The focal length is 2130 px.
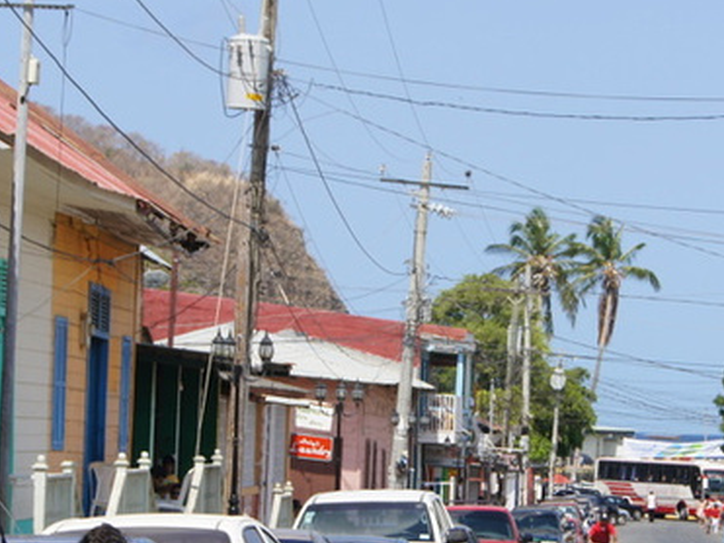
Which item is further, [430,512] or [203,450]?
[203,450]

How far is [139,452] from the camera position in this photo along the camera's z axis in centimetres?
3719

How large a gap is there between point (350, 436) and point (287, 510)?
1029 inches

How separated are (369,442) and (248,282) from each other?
132 ft

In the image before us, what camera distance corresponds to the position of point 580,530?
207ft

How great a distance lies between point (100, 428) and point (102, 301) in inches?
77.7

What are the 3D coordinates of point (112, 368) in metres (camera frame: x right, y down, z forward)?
(-3.90, 1.51, 33.55)

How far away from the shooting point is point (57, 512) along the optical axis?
26488 millimetres

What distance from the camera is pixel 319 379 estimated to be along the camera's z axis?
63586 mm

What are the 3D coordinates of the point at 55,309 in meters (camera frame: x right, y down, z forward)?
(-4.19, 0.53, 29.49)

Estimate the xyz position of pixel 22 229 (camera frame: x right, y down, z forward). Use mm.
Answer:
(-4359, -531, 27787)

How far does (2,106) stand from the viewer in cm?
2796

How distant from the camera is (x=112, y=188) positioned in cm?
2698

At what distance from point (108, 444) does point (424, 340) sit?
140ft

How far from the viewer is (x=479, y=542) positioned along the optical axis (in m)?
35.8

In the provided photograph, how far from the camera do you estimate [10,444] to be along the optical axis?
87.1 ft

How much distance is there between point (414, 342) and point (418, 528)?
940 inches

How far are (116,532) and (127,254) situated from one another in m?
23.3

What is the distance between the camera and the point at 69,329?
3032cm
